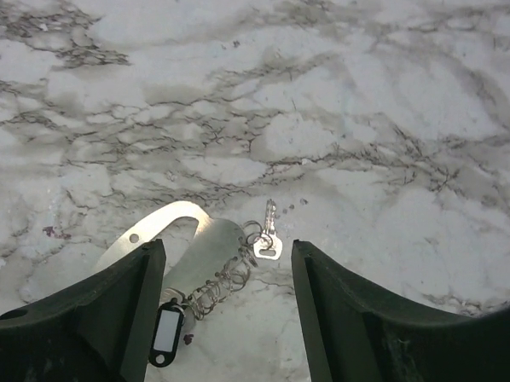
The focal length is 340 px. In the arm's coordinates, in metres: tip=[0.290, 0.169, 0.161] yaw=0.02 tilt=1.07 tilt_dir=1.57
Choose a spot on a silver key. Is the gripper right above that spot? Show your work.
Silver key: at (268, 246)
Where the gripper would land: (228, 263)
Gap right in the picture: about 0.035 m
Gap up in the picture: about 0.014 m
Picture right, in the arm's axes = (cos(yaw), sin(yaw)) = (cos(0.02), sin(0.02)) = (1.000, 0.020)
Picture up, in the arm's axes = (-sin(yaw), cos(yaw)) = (-0.020, 1.000)
Move = gap right * picture right + gap up * picture up = 0.035 * (1.000, 0.020) + 0.014 * (-0.020, 1.000) = (0.035, 0.015) m
Goal = tip + move = (0.290, 0.169) + (0.035, 0.015) = (0.325, 0.184) m
Distance to move = sqrt(0.035^2 + 0.015^2) = 0.038 m
Lined up (within 0.02 m)? 0.038 >= 0.02, so no
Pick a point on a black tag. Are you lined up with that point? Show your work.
Black tag: at (170, 320)
Where the gripper would land: (228, 263)
Gap right in the picture: about -0.046 m
Gap up in the picture: about -0.045 m
Picture right, in the arm's axes = (cos(yaw), sin(yaw)) = (cos(0.02), sin(0.02)) = (1.000, 0.020)
Picture up, in the arm's axes = (-sin(yaw), cos(yaw)) = (-0.020, 1.000)
Move = gap right * picture right + gap up * picture up = -0.046 * (1.000, 0.020) + (-0.045) * (-0.020, 1.000) = (-0.045, -0.046) m
Goal = tip + move = (0.290, 0.169) + (-0.045, -0.046) = (0.245, 0.123) m
Distance to move = sqrt((-0.045)^2 + (-0.046)^2) = 0.064 m
Lined up (within 0.02 m)? 0.064 >= 0.02, so no
